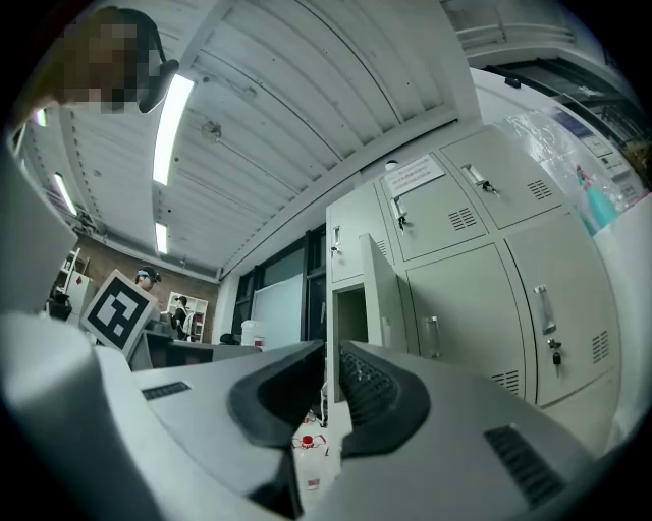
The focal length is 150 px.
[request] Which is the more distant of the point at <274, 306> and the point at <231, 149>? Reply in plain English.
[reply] Measured from the camera, the farther of the point at <274, 306> and the point at <231, 149> is the point at <274, 306>.
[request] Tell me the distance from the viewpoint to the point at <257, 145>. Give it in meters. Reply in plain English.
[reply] The range from the camera to the point at <257, 145> is 1.33 meters.
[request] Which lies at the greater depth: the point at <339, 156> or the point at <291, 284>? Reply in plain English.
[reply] Between the point at <339, 156> and the point at <291, 284>, the greater distance from the camera belongs to the point at <291, 284>.
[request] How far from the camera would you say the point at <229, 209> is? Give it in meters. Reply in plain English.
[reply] From where the picture was taken, the point at <229, 209> is about 2.11 meters away.
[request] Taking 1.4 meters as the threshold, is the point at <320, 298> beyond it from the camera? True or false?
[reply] true
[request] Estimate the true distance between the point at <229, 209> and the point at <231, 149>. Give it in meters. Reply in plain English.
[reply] The point at <231, 149> lies at a distance from the point at <229, 209> of about 1.02 meters.
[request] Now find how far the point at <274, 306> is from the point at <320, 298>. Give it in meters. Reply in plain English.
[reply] The real-world distance between the point at <320, 298> and the point at <274, 306> is approximately 0.97 meters.
